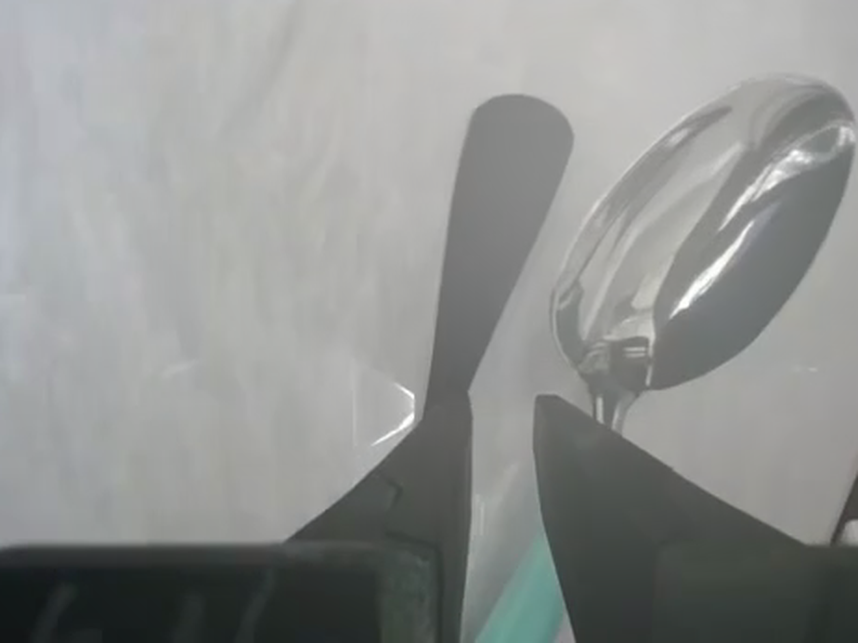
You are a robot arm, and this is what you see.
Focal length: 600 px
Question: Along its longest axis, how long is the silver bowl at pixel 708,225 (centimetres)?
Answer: 5.6 cm

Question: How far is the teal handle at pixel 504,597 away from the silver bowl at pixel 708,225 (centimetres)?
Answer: 9.3 cm

